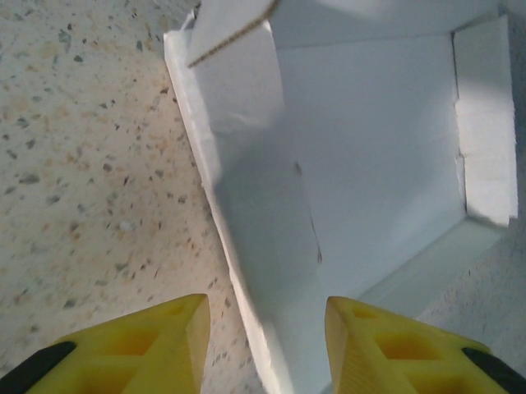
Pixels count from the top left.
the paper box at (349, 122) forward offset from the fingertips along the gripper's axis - 9.4 centimeters.
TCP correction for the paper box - 4.1 centimeters to the right and 3.3 centimeters up.
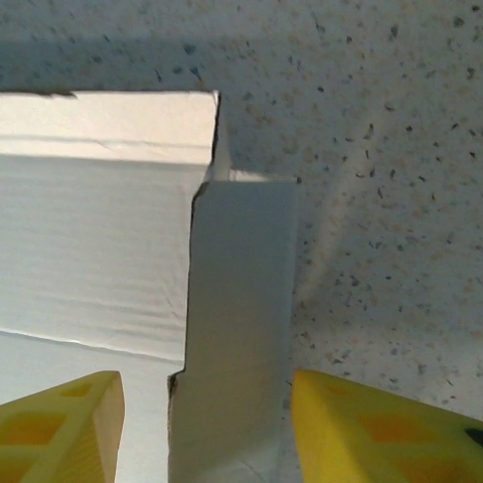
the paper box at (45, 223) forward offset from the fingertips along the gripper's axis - 7.8 centimeters.
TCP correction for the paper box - 6.4 centimeters to the left and 1.0 centimeters up.
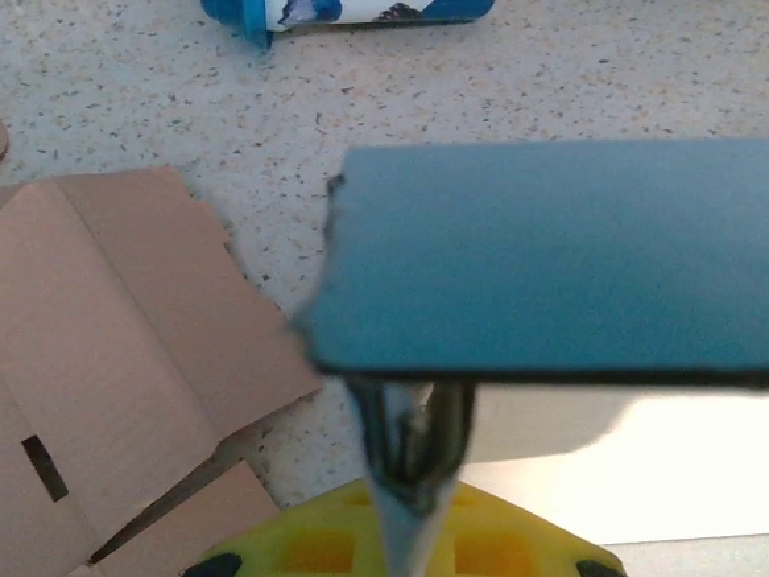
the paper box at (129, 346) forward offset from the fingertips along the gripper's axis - 5.1 centimeters.
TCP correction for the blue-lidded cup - 5.8 centimeters to the left and 8.5 centimeters up.
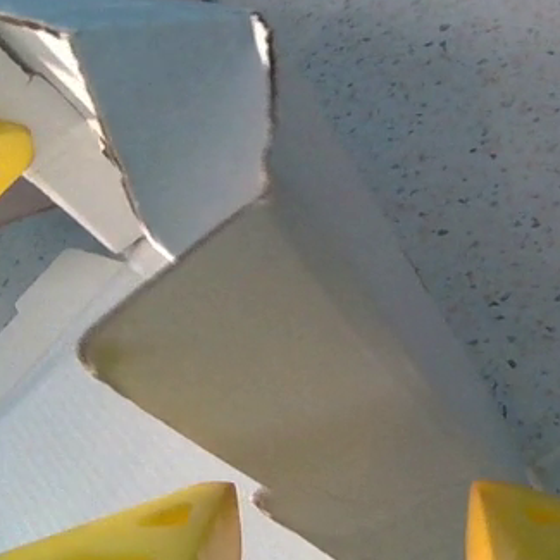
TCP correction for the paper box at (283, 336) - 0.8 centimeters to the left and 3.3 centimeters up.
